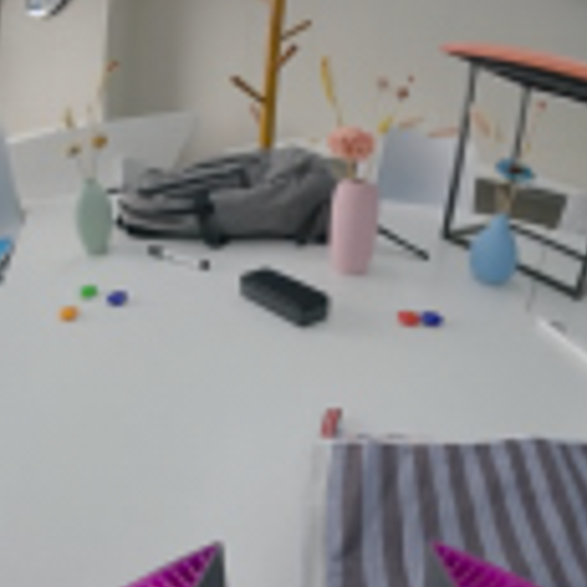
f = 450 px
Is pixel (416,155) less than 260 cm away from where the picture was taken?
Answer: Yes
